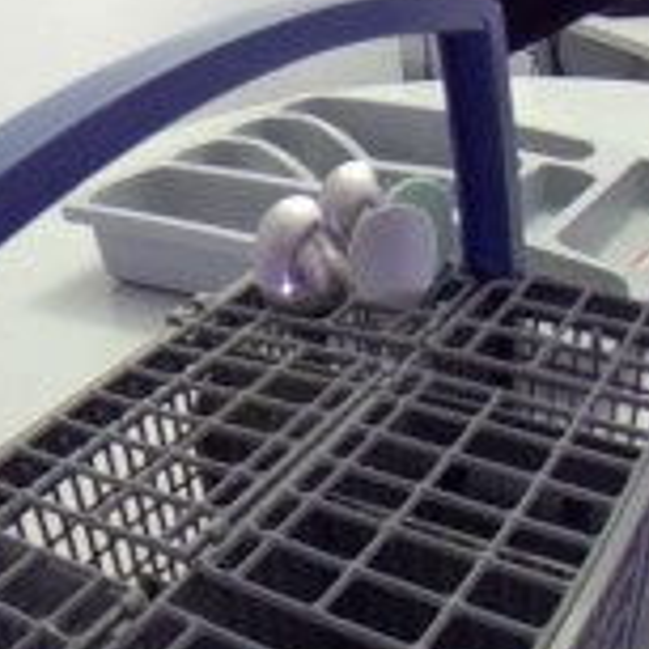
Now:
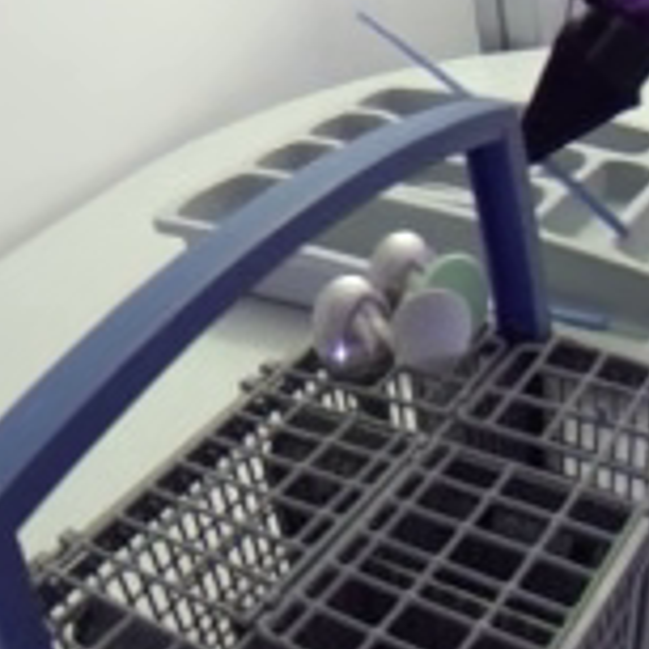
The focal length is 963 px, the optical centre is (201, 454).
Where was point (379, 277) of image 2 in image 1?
[331, 207]
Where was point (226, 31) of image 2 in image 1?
[145, 42]
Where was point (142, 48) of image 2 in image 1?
[57, 49]
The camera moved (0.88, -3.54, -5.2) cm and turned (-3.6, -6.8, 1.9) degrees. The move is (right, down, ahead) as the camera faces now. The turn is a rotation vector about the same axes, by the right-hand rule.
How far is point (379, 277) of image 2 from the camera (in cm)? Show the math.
Same point in image 1: (331, 207)
Lens distortion: too large to triangulate
Depth: about 33.4 cm
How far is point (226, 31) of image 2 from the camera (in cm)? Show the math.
Same point in image 1: (145, 42)
Lens distortion: too large to triangulate
Depth: about 97.4 cm
